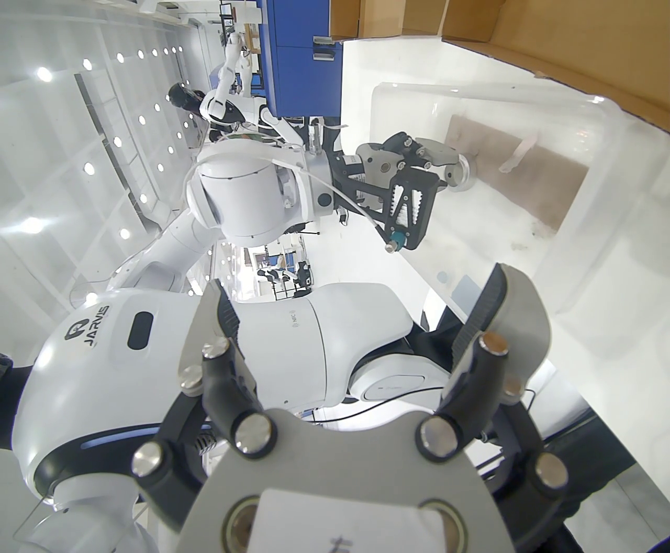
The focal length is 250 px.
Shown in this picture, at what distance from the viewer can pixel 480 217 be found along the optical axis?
326 mm

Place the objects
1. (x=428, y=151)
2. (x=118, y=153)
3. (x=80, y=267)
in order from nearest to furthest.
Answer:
(x=428, y=151) < (x=80, y=267) < (x=118, y=153)

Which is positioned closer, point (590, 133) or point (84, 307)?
point (590, 133)

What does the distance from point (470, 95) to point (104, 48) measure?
6.482 m

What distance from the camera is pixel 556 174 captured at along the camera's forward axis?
0.771ft

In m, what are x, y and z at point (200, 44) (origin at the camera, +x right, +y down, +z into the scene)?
(-3.527, -5.279, 5.538)

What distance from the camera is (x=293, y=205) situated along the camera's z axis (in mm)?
281

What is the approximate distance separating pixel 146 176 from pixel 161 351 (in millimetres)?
6499

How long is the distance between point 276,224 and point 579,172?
0.293 metres

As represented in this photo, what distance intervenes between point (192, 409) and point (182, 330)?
0.370m

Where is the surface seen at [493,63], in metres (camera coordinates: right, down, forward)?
(0.162, -0.224, 0.269)

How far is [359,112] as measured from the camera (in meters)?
0.587

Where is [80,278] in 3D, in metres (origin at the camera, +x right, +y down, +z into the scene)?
(-4.023, 0.205, 3.424)

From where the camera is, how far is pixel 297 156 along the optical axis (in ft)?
0.835

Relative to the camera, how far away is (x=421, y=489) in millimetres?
50

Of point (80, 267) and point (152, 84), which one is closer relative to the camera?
point (80, 267)

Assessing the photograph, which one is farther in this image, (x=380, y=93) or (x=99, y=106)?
(x=99, y=106)

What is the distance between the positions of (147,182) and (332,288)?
643.7 centimetres

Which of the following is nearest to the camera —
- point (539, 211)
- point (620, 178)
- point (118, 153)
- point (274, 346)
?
point (620, 178)

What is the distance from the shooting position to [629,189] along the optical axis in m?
0.185

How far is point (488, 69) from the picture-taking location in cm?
27.7

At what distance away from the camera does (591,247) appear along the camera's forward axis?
0.219m

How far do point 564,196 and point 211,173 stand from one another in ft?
1.082
